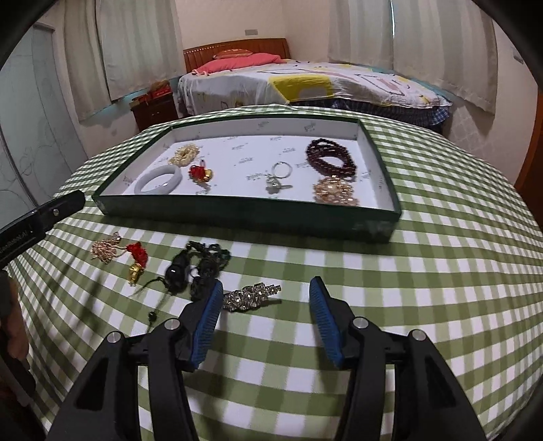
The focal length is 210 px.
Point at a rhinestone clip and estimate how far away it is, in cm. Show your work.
Position in the image: (251, 294)
Edge pixels: (248, 285), (254, 309)
Span in the image = sqrt((254 - 248)**2 + (309 - 285)**2) = 25 px
Physical span ~ 1.6 cm
Distance = focal length * physical span / span in the image = 210 * 1.6 / 25 = 13.4 cm
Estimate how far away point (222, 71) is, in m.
1.410
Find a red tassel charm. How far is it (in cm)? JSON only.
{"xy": [137, 260], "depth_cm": 15.3}
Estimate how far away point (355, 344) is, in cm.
6.7
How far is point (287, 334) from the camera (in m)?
0.113
